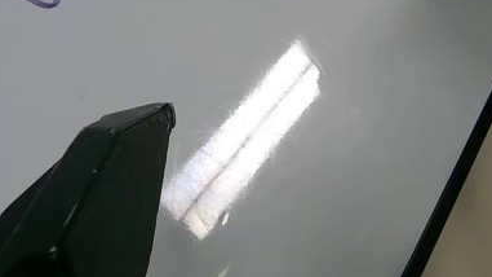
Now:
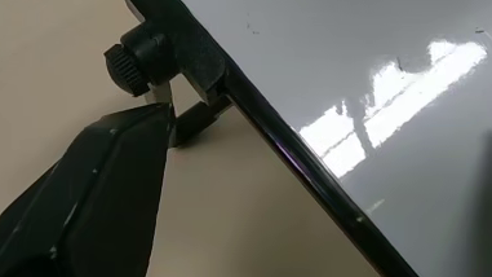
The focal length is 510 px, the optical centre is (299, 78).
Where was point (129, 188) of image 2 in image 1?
on the gripper
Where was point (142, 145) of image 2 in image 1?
on the gripper
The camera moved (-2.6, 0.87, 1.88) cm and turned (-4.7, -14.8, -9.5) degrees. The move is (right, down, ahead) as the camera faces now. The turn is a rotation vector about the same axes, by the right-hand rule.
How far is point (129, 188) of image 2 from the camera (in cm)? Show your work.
In image 1: it moves with the camera, so can't triangulate
Depth by eye ≈ 8.0 cm
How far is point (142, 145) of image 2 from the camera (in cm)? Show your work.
In image 1: it moves with the camera, so can't triangulate
Depth by eye ≈ 8.9 cm
